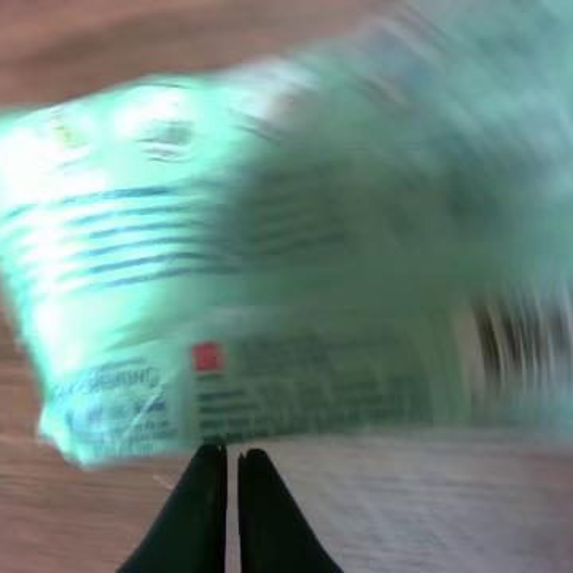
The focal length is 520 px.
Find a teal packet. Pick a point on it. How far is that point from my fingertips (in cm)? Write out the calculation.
Where the fingertips would meet: at (236, 474), depth ≈ 9.5 cm
Teal packet: at (339, 237), depth ≈ 10.2 cm
Forward = object depth - fingertip depth = 10.2 - 9.5 = 0.7 cm
Right of the fingertips ≈ 2.0 cm
Down from the fingertips ≈ -4.4 cm
Straight-line distance = sqrt(forward^2 + right^2 + down^2) = sqrt(0.7^2 + 2.0^2 + (-4.4)^2) = 4.9 cm
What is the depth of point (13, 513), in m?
0.15
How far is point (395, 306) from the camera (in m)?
0.10
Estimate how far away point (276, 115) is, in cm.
10.1
